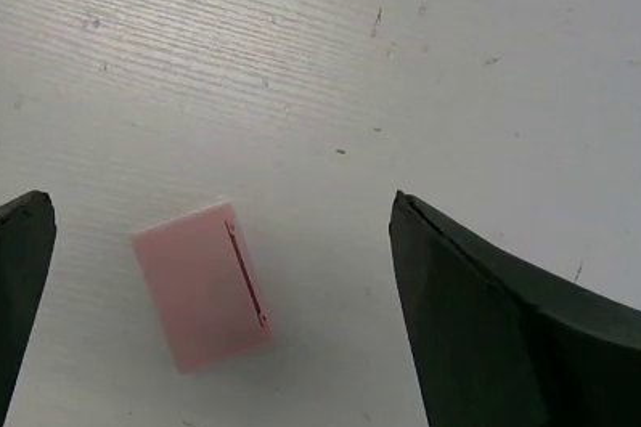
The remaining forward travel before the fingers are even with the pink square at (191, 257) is 74 millimetres.
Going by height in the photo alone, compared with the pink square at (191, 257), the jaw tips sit higher.
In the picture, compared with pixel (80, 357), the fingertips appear higher.
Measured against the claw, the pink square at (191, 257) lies left.
